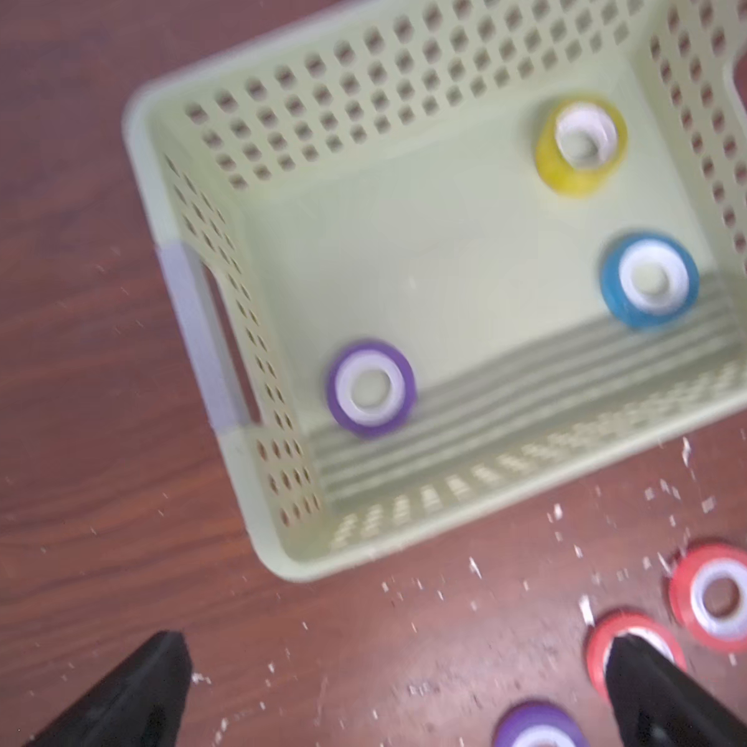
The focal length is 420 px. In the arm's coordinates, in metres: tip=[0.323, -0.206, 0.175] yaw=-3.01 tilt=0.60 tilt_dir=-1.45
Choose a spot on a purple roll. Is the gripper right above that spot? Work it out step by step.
Purple roll: pixel (370, 388)
Going straight down, the gripper lands at: (399, 556)
Error right in the picture ≈ -0.017 m
Error up in the picture ≈ 0.076 m
Picture right, in the arm's axes = (cos(yaw), sin(yaw)) = (cos(-3.01), sin(-3.01)) = (-0.991, -0.131)
Picture up, in the arm's axes = (-sin(yaw), cos(yaw)) = (0.131, -0.991)
Move = error right × picture right + error up × picture up = -0.017 × (-0.991, -0.131) + 0.076 × (0.131, -0.991) = (0.027, -0.073) m
Target = tip + move = (0.323, -0.206) + (0.027, -0.073) = (0.350, -0.279) m
Distance to move = √(0.027² + (-0.073)²) = 0.078 m
Lined up (within 0.02 m)? 0.078 ≥ 0.02, so no
